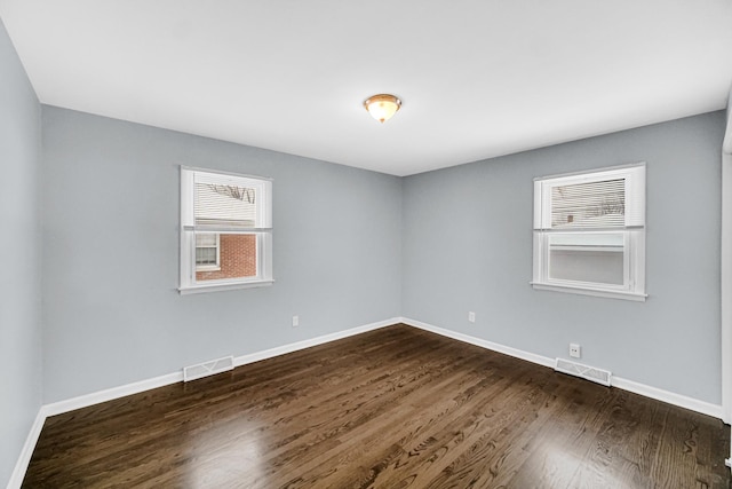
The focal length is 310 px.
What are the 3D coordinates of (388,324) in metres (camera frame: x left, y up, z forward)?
(-0.35, -1.26, 4.95)

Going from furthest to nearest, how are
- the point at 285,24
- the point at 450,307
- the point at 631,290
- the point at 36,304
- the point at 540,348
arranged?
1. the point at 450,307
2. the point at 540,348
3. the point at 631,290
4. the point at 36,304
5. the point at 285,24

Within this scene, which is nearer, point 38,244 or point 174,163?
point 38,244

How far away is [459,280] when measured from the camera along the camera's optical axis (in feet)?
14.2

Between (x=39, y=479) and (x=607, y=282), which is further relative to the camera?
(x=607, y=282)

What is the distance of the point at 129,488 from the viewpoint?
5.70ft

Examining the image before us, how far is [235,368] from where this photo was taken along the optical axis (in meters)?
3.36

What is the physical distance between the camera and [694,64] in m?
1.86

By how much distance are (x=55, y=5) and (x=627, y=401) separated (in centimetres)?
455

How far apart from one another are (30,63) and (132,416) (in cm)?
250

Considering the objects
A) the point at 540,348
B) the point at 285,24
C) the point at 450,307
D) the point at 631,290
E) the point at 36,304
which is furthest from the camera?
the point at 450,307

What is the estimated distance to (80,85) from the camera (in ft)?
7.08

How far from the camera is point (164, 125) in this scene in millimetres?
2895

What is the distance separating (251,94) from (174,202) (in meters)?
1.40

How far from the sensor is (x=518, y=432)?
7.42 ft

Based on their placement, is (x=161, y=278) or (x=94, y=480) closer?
(x=94, y=480)

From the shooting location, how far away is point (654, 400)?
8.87 ft

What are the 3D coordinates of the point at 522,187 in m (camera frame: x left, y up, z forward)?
(-1.82, 0.67, 3.67)

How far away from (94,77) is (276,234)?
2064mm

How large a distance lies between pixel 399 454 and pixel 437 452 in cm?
25

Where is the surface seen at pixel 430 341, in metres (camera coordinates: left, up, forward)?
(-0.87, -1.31, 4.23)

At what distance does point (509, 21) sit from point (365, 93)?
1.03 m

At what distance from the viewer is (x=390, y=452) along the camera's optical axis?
2.05 metres
